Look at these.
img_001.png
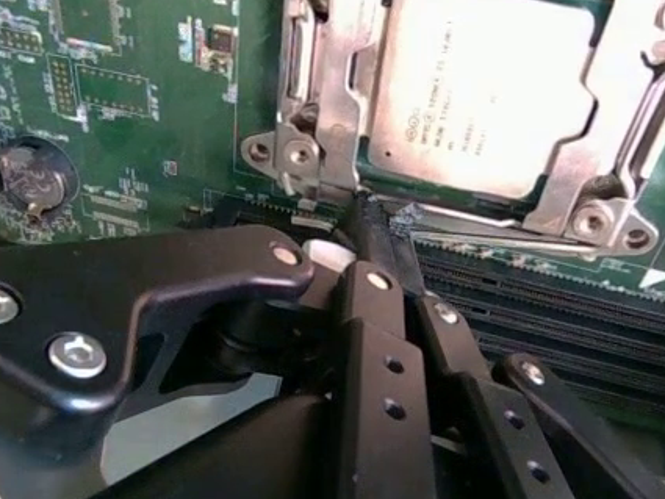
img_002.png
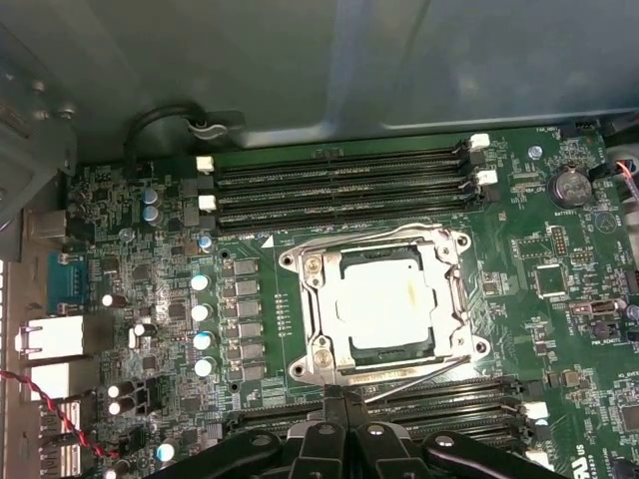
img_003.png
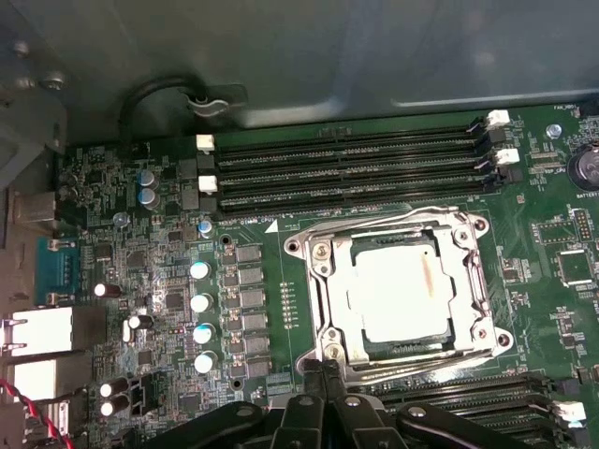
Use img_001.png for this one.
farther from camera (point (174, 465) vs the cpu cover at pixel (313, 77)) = The cpu cover at pixel (313, 77).
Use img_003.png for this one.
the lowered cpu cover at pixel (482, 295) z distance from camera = 17.2 cm.
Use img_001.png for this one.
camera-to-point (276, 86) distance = 14.8 cm.
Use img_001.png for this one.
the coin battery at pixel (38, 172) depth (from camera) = 17.4 cm.
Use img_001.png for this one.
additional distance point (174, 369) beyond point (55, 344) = 3.4 cm.
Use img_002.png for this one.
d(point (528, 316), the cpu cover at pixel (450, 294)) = 4.5 cm.
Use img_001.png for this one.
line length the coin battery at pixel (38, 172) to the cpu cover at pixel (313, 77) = 8.8 cm.
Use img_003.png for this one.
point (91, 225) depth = 17.8 cm.
